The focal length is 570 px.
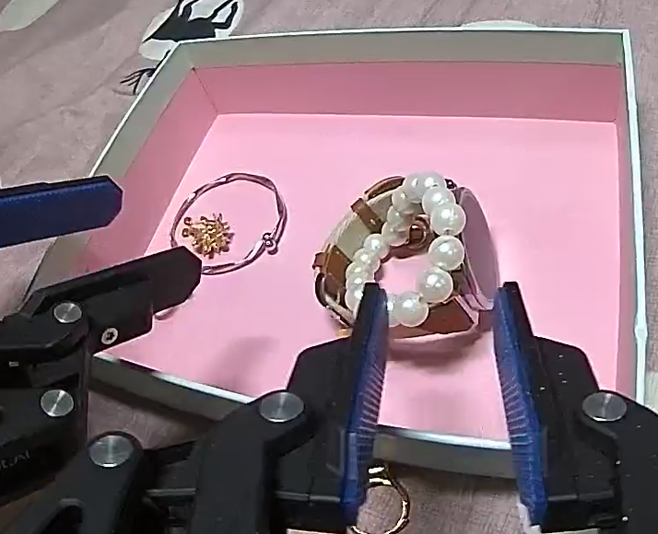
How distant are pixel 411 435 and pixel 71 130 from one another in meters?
0.269

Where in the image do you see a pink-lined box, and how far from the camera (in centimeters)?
(634, 203), 13.9 centimeters

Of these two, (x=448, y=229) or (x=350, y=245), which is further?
(x=350, y=245)

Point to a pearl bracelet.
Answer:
(440, 245)

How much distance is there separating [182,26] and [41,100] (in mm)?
105

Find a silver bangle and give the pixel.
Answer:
(273, 221)

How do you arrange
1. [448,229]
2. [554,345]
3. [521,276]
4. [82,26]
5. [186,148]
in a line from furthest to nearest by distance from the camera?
[82,26]
[186,148]
[521,276]
[448,229]
[554,345]

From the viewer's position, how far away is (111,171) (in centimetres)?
22.3

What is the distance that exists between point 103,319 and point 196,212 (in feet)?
0.409

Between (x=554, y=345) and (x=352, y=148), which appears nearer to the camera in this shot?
(x=554, y=345)

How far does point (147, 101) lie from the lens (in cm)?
23.5

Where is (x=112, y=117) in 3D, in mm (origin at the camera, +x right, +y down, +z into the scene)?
(-126, -78, 299)

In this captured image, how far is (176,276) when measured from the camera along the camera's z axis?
0.159 m

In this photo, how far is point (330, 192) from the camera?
23.6 cm

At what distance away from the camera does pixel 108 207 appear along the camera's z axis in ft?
0.609

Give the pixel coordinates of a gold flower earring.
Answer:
(211, 237)

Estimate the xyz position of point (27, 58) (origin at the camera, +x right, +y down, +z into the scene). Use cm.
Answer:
(-22.4, -13.4, 34.7)

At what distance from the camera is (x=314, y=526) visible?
74mm

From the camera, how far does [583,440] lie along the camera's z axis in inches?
2.96

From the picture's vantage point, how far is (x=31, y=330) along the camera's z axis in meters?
0.115

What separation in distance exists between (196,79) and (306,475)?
0.230 metres
